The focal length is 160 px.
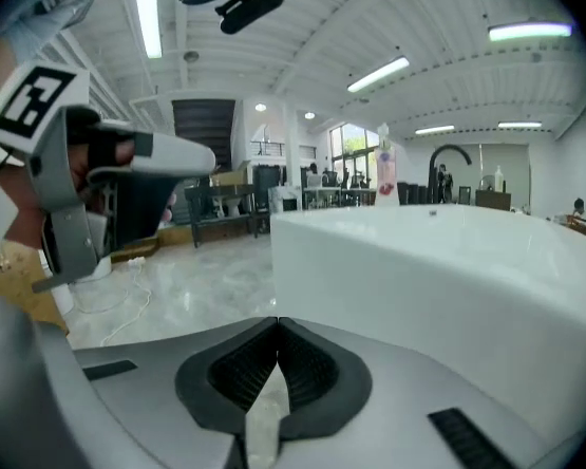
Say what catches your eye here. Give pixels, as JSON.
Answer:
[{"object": "tub wall", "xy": [447, 282]}]

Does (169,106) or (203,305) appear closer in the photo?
(203,305)

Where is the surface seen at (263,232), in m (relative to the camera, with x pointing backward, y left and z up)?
(-2.902, 0.542, 0.031)

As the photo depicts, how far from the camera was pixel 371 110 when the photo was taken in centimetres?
343.2

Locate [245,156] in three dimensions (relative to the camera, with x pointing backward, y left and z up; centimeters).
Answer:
(-301.9, 95.1, 160.2)

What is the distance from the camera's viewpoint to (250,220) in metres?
2.948

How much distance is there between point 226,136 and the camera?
11.506 feet

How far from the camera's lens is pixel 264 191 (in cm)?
320.5

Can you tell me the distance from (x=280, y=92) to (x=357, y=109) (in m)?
2.099

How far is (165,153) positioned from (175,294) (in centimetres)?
124.9

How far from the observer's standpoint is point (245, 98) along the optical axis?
8.423 feet

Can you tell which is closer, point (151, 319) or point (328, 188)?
point (151, 319)

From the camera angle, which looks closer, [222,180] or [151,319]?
[151,319]

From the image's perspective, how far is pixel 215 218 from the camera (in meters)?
2.493

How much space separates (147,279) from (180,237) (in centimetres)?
144.5

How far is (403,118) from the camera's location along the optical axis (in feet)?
11.859

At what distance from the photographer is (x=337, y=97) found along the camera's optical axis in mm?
3076

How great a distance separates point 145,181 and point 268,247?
6.363 ft
